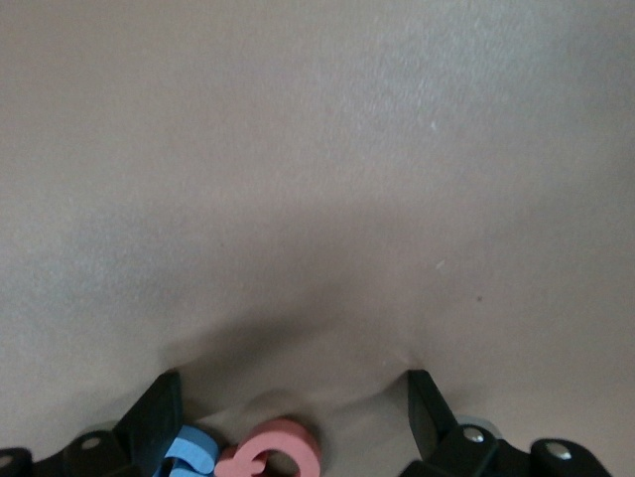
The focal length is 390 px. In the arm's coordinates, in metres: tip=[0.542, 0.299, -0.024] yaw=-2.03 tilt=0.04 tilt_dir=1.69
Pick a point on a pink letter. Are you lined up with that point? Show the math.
Pink letter: pixel (273, 453)
Where the gripper would land: (294, 380)
Error right in the image ≈ -0.007 m
Error up in the image ≈ -0.020 m
Image right, in the arm's axes = (cos(yaw), sin(yaw)) = (cos(-2.03), sin(-2.03)) = (-0.443, -0.896)
Image up, in the arm's axes = (-sin(yaw), cos(yaw)) = (0.896, -0.443)
Move = error right * image right + error up * image up = -0.007 * (-0.443, -0.896) + (-0.020) * (0.896, -0.443) = (-0.015, 0.015) m
New position = tip + move = (0.542, 0.299) + (-0.015, 0.015) = (0.527, 0.314) m
Distance to move = sqrt((-0.015)^2 + 0.015^2) = 0.021 m
Lined up (within 0.02 m)? 0.021 >= 0.02, so no
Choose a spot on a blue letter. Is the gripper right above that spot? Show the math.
Blue letter: pixel (188, 455)
Where the gripper would land: (294, 380)
Error right in the image ≈ -0.038 m
Error up in the image ≈ -0.016 m
Image right, in the arm's axes = (cos(yaw), sin(yaw)) = (cos(-2.03), sin(-2.03)) = (-0.443, -0.896)
Image up, in the arm's axes = (-sin(yaw), cos(yaw)) = (0.896, -0.443)
Move = error right * image right + error up * image up = -0.038 * (-0.443, -0.896) + (-0.016) * (0.896, -0.443) = (0.002, 0.041) m
New position = tip + move = (0.542, 0.299) + (0.002, 0.041) = (0.544, 0.340) m
Distance to move = sqrt(0.002^2 + 0.041^2) = 0.041 m
Lined up (within 0.02 m)? 0.041 >= 0.02, so no
